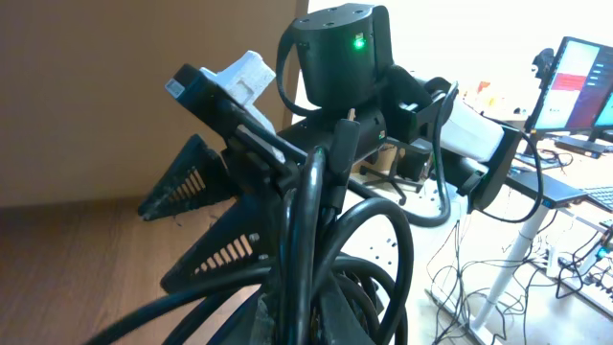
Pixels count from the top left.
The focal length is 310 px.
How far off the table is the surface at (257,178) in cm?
Its height is 38.8 centimeters.
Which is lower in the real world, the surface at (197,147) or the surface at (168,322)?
It's the surface at (168,322).
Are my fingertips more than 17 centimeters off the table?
Yes
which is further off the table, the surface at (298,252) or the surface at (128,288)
It's the surface at (298,252).
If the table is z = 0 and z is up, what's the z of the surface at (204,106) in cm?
It's 43.1 centimeters up.
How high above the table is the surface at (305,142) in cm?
Its height is 39.6 centimeters.
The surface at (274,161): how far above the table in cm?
Its height is 39.8 centimeters.
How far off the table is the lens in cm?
It's 48.8 centimeters up.
